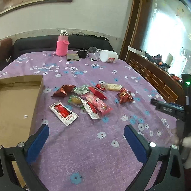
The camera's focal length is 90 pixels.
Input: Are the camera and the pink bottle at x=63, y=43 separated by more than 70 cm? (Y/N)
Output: N
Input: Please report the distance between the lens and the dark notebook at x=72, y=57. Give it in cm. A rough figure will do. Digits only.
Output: 54
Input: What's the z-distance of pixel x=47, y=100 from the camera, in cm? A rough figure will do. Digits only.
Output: 23
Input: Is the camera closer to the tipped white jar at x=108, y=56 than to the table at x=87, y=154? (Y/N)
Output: N
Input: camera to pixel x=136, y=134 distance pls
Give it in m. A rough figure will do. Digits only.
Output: 0.08
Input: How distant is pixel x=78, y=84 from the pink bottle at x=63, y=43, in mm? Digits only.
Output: 372
